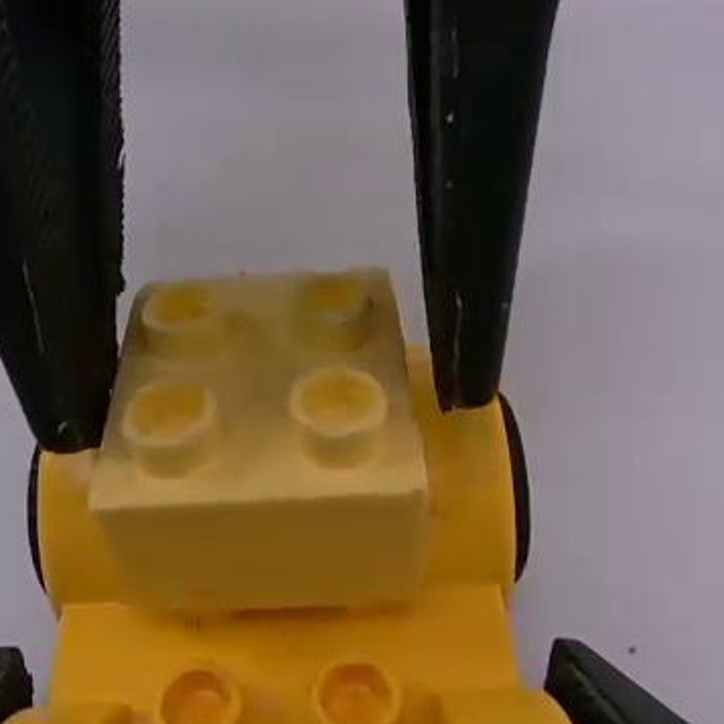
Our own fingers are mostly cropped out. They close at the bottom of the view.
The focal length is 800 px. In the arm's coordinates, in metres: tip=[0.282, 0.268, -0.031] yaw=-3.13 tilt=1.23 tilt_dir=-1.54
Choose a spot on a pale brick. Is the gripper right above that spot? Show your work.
Pale brick: pixel (258, 530)
Spot straight below the gripper: (290, 690)
Offset right in the image ≈ -0.002 m
Offset up in the image ≈ 0.004 m
Image right, in the arm's axes = (cos(yaw), sin(yaw)) = (cos(-3.13), sin(-3.13)) = (-1.000, -0.012)
Image up, in the arm's axes = (-sin(yaw), cos(yaw)) = (0.012, -1.000)
Move = offset right * image right + offset up * image up = -0.002 * (-1.000, -0.012) + 0.004 * (0.012, -1.000) = (0.002, -0.004) m
New position = tip + move = (0.282, 0.268) + (0.002, -0.004) = (0.284, 0.264) m
Length of the move = sqrt(0.002^2 + (-0.004)^2) = 0.004 m
Lined up (within 0.02 m)? 0.004 < 0.02, so yes
